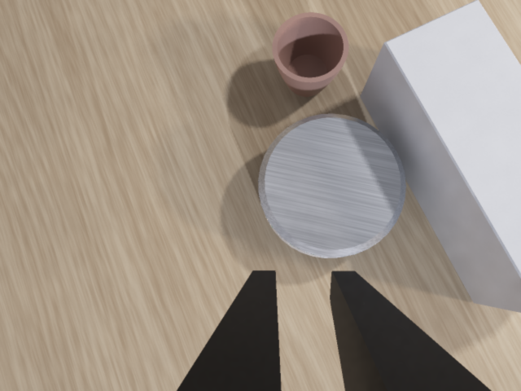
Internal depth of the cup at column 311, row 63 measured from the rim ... 3.2 cm
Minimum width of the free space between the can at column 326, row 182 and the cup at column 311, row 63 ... 1.8 cm
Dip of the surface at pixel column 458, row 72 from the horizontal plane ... 0 degrees
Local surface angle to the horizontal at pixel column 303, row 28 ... 80 degrees
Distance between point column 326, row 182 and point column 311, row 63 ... 9.3 cm
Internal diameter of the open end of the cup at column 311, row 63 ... 3.9 cm
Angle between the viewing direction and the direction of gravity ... 11 degrees
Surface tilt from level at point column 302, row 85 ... 81 degrees
